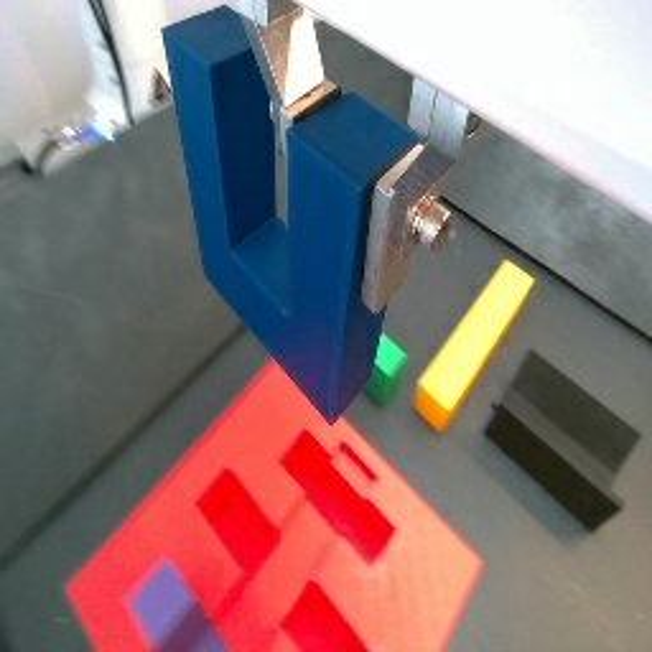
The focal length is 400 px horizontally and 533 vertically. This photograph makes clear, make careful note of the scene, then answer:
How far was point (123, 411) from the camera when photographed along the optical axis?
0.413 meters

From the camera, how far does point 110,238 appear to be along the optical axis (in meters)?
0.406

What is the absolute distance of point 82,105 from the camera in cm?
73.2

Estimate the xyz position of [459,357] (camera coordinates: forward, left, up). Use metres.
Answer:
(0.434, -0.154, -0.024)

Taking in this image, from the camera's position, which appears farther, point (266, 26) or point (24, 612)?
point (24, 612)

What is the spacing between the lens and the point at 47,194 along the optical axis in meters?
0.371

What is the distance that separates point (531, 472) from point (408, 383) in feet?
0.464

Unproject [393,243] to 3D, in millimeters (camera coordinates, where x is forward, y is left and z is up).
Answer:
(125, -24, 20)

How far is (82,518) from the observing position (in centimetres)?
38.1

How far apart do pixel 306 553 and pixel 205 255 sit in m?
0.205

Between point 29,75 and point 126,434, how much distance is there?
54.7 cm

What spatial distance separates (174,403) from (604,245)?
0.560m

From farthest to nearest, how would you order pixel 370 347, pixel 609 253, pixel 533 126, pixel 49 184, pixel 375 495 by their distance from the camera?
pixel 609 253, pixel 49 184, pixel 375 495, pixel 370 347, pixel 533 126

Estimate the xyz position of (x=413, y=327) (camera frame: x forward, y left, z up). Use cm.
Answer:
(50.3, -12.0, 0.1)

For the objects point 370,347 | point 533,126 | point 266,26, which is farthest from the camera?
point 370,347

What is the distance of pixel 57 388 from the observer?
0.379 meters

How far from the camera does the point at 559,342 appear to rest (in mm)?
496

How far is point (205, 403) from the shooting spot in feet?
1.455

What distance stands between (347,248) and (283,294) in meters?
0.062

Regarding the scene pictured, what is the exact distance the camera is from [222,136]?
164 mm

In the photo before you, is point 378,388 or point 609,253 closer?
point 378,388

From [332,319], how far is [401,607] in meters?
0.224

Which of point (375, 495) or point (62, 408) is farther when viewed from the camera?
point (62, 408)
